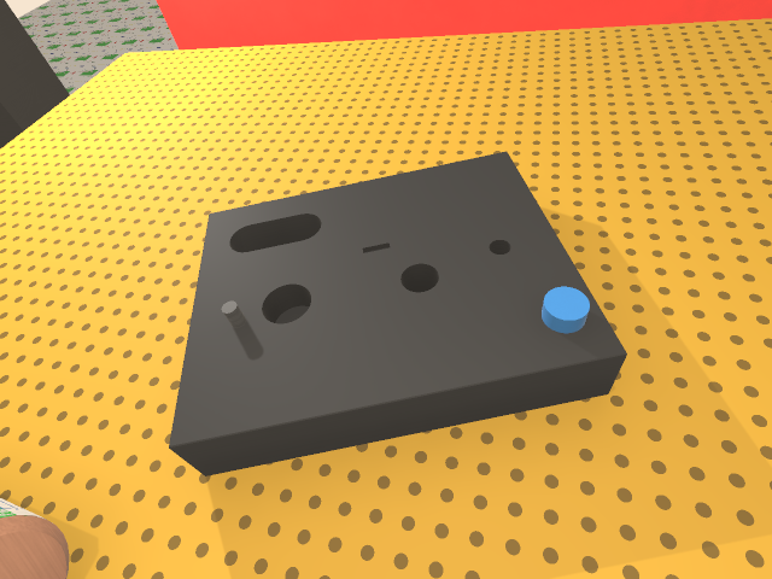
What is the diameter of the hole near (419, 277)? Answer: around 2.0 centimeters
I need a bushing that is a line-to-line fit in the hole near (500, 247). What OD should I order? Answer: around 1.1 centimeters
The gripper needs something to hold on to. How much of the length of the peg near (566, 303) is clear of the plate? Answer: around 1.0 centimeters
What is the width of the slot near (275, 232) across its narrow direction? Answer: around 2.5 centimeters
